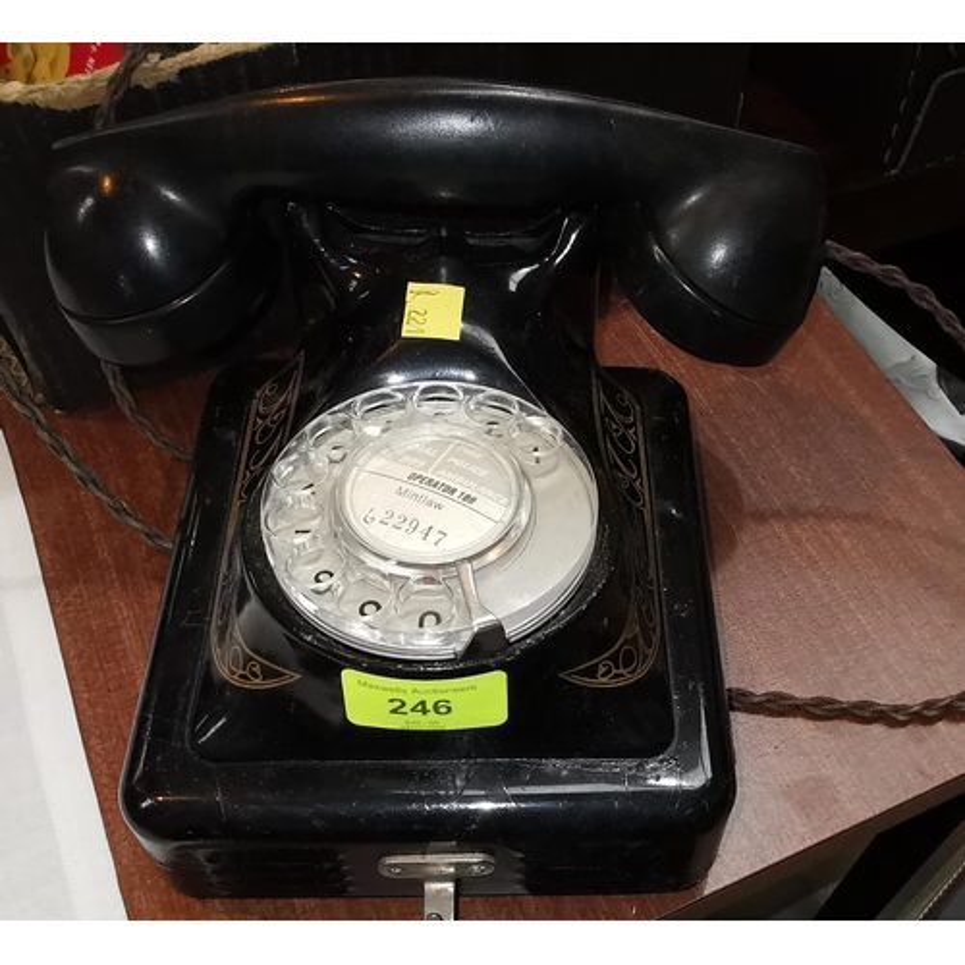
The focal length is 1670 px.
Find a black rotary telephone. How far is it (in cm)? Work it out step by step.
Position in the image: (435, 479)
Endpoints: (429, 85), (441, 913)
Span in the image = sqrt((441 - 429)**2 + (913 - 85)**2) = 828 px
Physical span ~ 19.9 cm
Depth = focal length * physical span / span in the image = 1670 * 19.9 / 828 = 40.1 cm
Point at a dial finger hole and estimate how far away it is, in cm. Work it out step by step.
Position in the image: (425, 605)
Endpoints: (396, 601), (454, 608)
Span in the image = sqrt((454 - 396)**2 + (608 - 601)**2) = 58 px
Physical span ~ 1.4 cm
Depth = focal length * physical span / span in the image = 1670 * 1.4 / 58 = 40.3 cm
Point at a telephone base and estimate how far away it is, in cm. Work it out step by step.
Position in the image: (446, 792)
Endpoints: (134, 740), (724, 705)
Span in the image = sqrt((724 - 134)**2 + (740 - 705)**2) = 591 px
Physical span ~ 13.8 cm
Depth = focal length * physical span / span in the image = 1670 * 13.8 / 591 = 39.0 cm
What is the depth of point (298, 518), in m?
0.411
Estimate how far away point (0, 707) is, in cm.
45.3
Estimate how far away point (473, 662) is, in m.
0.380
